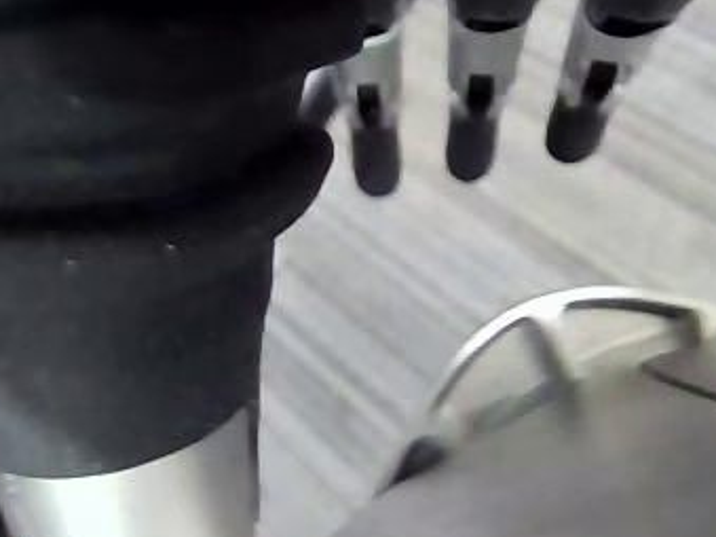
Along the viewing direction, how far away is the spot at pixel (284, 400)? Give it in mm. 698 millimeters
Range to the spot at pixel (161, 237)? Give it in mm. 54 millimeters
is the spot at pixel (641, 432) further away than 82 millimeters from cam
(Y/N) Y
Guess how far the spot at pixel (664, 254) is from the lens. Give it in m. 0.571 meters
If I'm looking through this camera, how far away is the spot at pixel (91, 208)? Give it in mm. 54 millimeters
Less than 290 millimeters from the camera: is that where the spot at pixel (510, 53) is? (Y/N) Y
